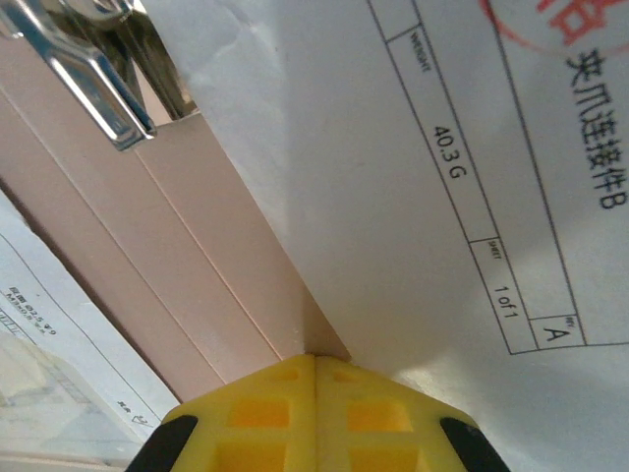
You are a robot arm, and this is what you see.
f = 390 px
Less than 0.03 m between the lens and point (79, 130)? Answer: nope
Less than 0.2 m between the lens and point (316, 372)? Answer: yep
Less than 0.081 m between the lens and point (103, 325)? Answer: nope
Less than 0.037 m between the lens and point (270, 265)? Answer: nope
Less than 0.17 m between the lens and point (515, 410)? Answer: yep
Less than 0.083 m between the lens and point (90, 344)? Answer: nope
